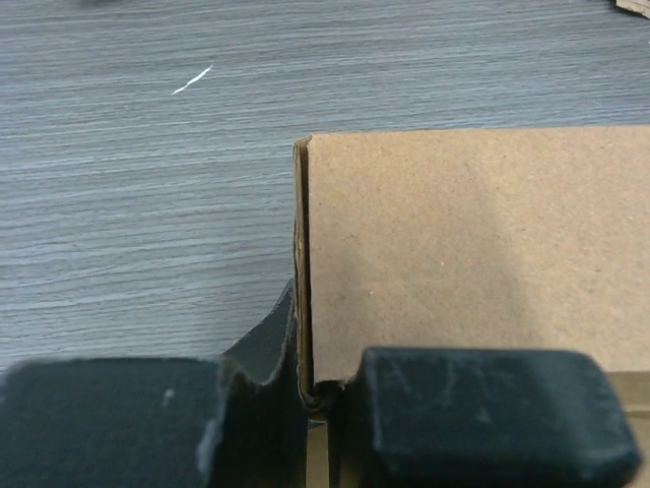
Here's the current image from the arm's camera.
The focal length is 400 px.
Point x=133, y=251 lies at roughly 16.9 cm from the camera.
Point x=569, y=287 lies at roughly 6.2 cm from the camera.
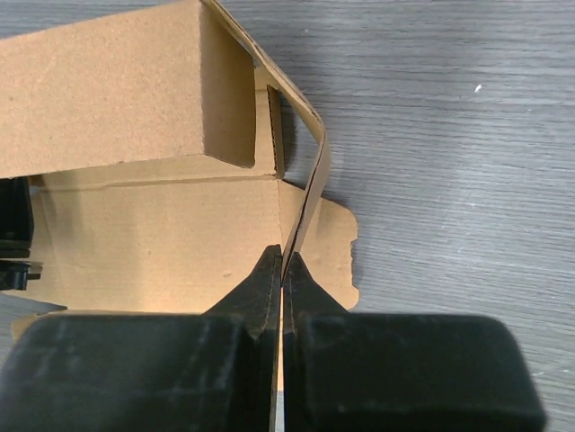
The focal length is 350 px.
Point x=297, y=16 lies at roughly 18.5 cm from the camera.
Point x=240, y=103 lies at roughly 15.0 cm from the camera.
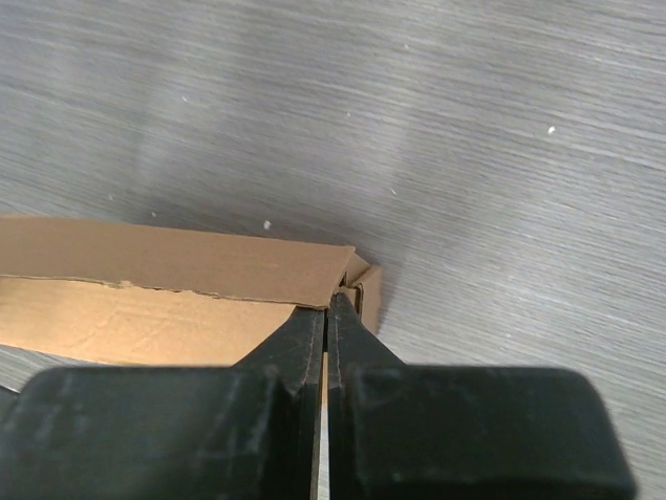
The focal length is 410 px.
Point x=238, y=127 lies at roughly 25.6 cm from the camera.
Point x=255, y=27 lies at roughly 24.6 cm from the camera.
